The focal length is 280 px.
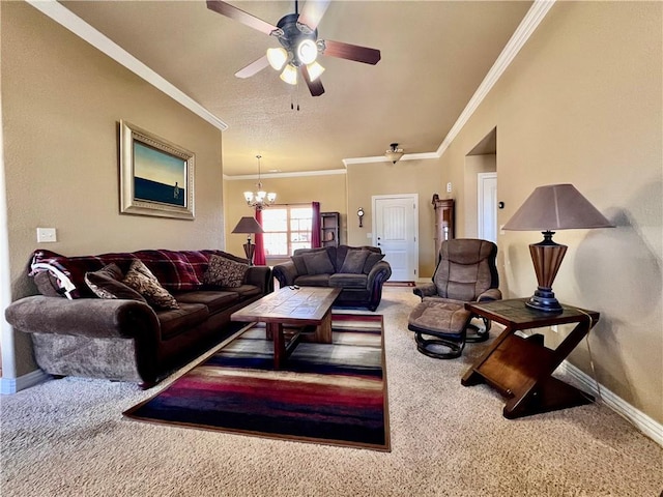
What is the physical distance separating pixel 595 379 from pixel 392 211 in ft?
16.1

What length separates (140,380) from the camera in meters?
1.95

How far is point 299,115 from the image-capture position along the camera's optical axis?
13.5ft

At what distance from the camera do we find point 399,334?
2.98 m

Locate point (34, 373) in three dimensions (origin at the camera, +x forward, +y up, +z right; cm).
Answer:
(206, -90, -215)

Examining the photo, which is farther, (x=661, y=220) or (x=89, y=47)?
(x=89, y=47)

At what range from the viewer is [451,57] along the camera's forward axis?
2791 millimetres

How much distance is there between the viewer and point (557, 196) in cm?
168

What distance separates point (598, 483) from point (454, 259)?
89.4 inches

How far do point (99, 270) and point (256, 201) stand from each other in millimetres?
4278

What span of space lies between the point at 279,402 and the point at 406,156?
5682 millimetres

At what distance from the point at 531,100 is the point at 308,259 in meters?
3.47

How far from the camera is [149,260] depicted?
287cm

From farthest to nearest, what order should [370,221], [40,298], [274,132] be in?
[370,221] > [274,132] > [40,298]

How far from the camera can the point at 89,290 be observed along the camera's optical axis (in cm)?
206

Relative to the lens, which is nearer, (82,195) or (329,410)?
(329,410)

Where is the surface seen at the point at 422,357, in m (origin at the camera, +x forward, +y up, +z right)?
(2.42, -0.93, 0.77)

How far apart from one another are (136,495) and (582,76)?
331 cm

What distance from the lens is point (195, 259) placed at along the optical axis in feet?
11.4

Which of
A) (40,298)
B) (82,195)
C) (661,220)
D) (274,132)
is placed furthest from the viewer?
(274,132)

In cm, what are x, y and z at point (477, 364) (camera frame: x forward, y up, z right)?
(201, -82, 103)

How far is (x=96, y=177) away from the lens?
2557mm

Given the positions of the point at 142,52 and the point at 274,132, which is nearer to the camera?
the point at 142,52
